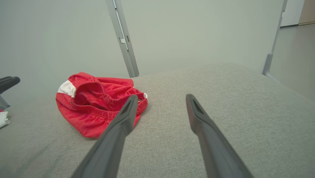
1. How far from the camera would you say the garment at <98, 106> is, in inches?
The depth is 10.9 inches.
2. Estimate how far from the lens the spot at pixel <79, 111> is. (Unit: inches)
10.6 inches, roughly.
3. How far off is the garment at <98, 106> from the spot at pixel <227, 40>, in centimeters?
Approximately 84.7 centimeters.
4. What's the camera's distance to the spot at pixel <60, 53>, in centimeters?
Roughly 73.6 centimeters from the viewpoint.
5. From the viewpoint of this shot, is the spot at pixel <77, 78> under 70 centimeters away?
yep
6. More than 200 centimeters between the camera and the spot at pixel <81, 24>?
nope
